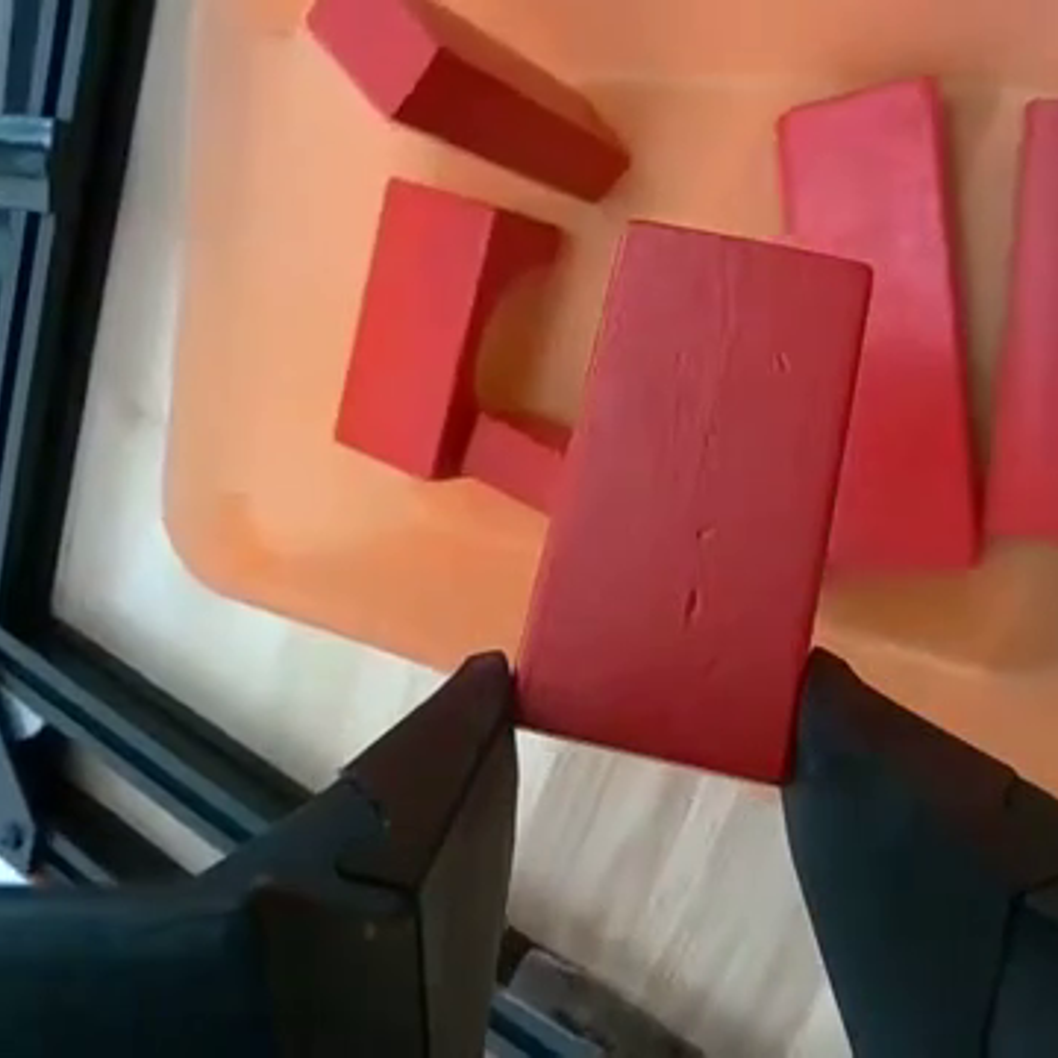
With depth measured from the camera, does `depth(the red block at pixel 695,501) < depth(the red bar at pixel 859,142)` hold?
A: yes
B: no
A
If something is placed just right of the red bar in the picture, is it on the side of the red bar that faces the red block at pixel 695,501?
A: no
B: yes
A
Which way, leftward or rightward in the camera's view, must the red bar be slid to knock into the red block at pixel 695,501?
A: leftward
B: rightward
A
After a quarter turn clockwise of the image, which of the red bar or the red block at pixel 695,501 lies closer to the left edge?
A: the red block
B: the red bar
A
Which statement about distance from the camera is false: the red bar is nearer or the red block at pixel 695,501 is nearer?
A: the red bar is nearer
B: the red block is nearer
A
